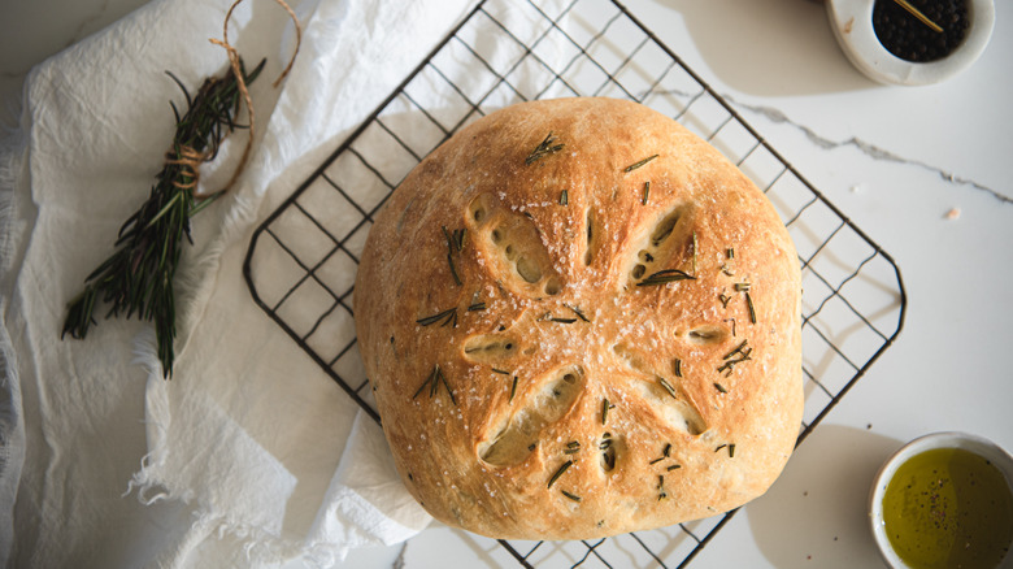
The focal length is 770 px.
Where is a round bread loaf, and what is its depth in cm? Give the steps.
Location: (581, 325)
Edges: (382, 212), (791, 446)
Size in pixels = sqrt((791 - 382)**2 + (446 - 212)**2) = 471 px
True size ~ 21.3 cm
Depth = focal length * true size / size in pixels = 770 * 21.3 / 471 = 34.8 cm
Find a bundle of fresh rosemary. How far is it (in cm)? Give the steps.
Location: (162, 220)
Edges: (82, 337), (240, 61)
Size in pixels = sqrt((240 - 82)**2 + (337 - 61)**2) = 318 px
True size ~ 17.3 cm
Depth = focal length * true size / size in pixels = 770 * 17.3 / 318 = 41.9 cm
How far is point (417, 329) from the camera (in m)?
0.347
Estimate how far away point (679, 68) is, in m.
0.460
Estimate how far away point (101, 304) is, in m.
0.430
